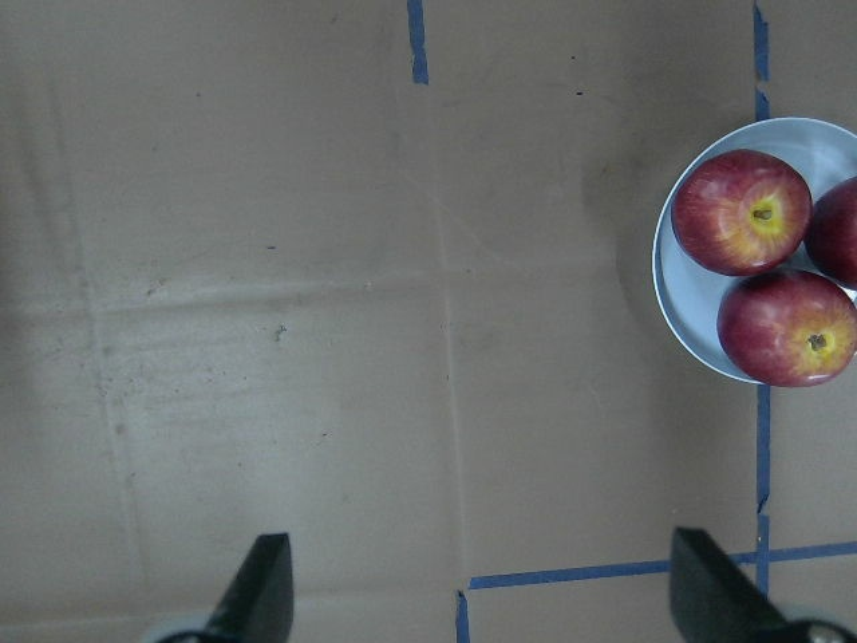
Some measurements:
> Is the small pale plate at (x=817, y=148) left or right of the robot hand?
Right.
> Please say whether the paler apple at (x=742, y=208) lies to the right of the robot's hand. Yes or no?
Yes.
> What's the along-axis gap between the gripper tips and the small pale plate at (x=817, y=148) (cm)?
28 cm.
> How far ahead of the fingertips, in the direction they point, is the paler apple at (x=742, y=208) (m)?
0.22 m.
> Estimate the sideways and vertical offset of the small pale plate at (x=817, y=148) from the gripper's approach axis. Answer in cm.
Right: 25 cm and up: 15 cm.
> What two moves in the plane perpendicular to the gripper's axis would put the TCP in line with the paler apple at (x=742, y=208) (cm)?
Right: 17 cm and up: 10 cm.
